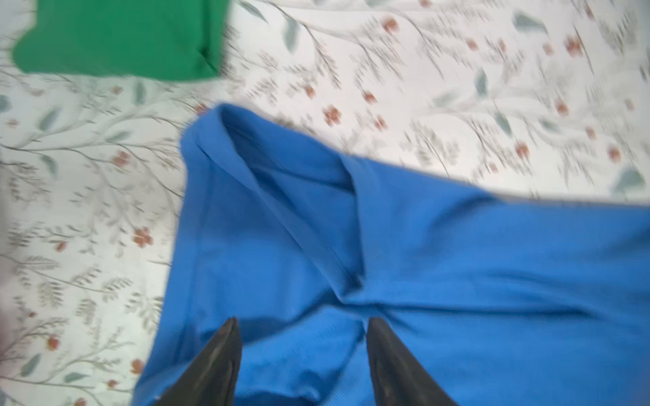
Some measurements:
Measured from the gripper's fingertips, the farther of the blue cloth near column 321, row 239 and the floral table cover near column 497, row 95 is the floral table cover.
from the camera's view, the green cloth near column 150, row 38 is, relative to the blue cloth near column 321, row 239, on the left.
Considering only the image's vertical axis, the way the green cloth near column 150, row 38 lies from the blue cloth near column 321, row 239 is up.
